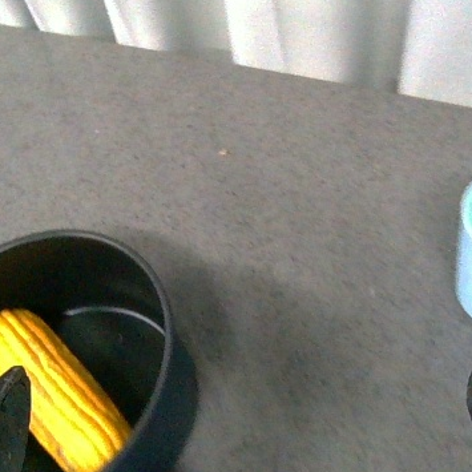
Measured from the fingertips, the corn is 22.6 cm away.
